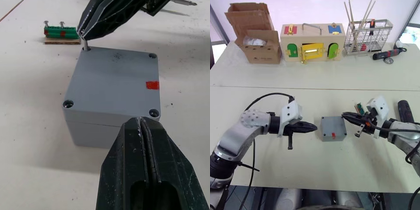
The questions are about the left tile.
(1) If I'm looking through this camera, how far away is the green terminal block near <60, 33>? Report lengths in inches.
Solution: 10.5 inches
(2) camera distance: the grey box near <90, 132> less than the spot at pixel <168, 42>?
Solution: Yes
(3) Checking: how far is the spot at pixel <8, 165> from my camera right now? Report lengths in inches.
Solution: 6.5 inches
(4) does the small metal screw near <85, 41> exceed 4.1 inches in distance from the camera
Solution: Yes
